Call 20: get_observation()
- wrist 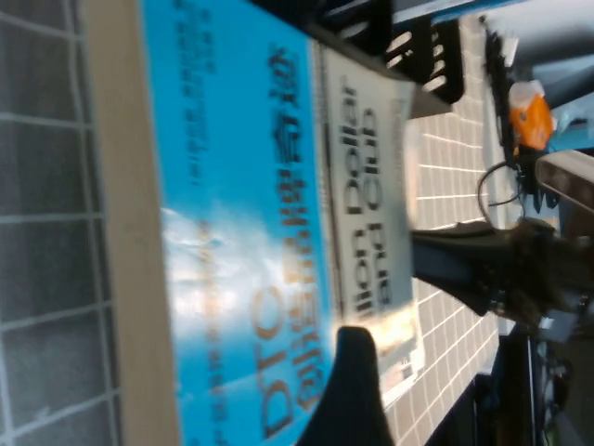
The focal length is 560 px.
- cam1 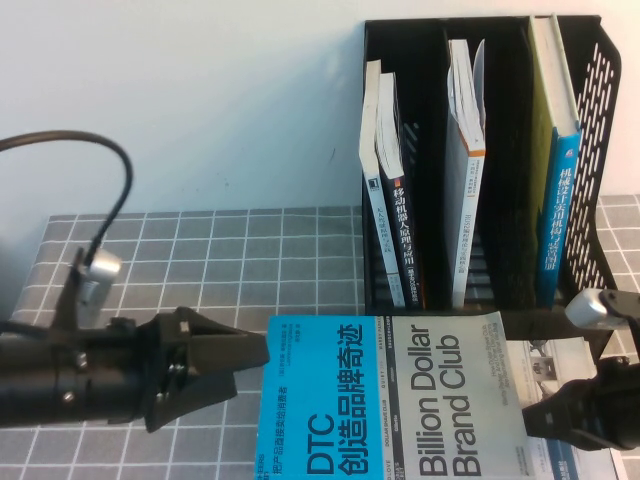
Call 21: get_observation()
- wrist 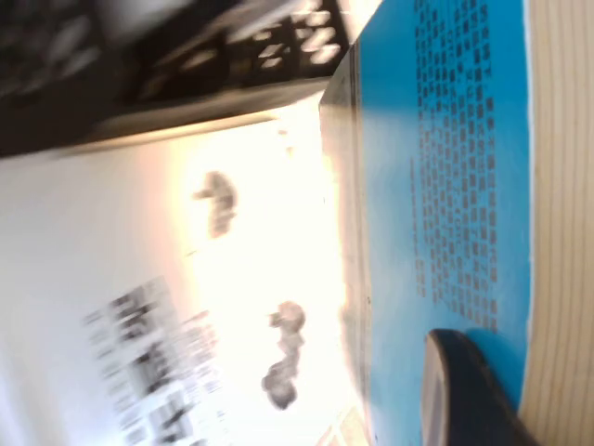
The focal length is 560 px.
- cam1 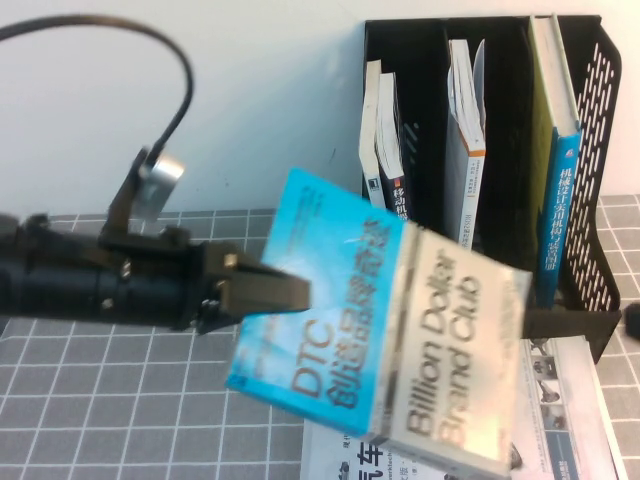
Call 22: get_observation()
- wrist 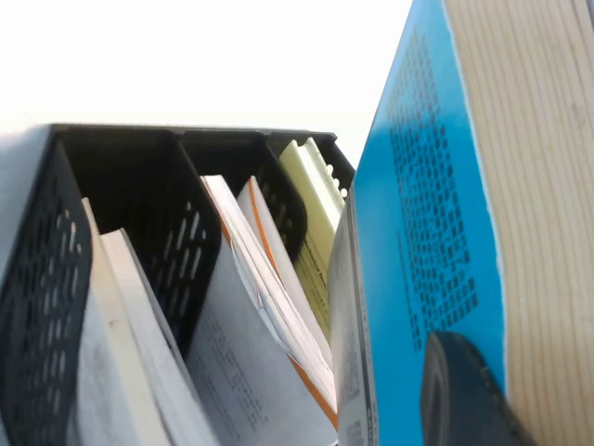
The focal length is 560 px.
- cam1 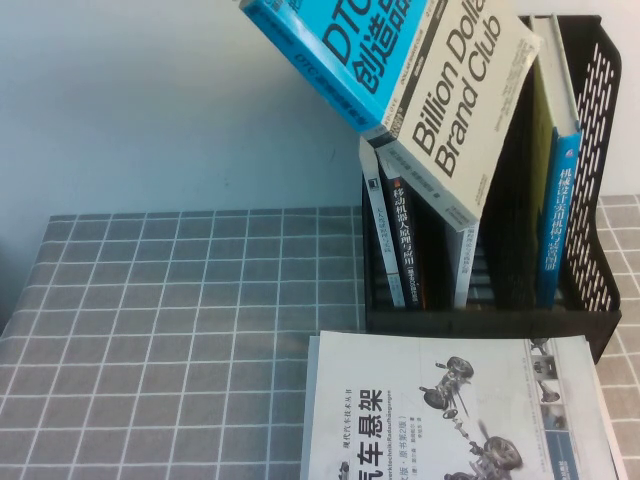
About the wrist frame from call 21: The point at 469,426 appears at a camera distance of 2.9 in.
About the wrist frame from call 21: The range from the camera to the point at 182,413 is 11.5 in.
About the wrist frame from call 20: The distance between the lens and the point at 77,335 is 9.2 in.
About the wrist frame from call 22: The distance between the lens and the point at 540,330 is 4.0 in.
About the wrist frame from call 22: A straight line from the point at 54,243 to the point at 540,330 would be 12.9 in long.
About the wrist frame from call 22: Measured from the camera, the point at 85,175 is 15.8 in away.
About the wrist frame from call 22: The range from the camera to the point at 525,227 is 4.3 in.
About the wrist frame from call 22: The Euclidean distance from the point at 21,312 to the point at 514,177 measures 15.2 in.
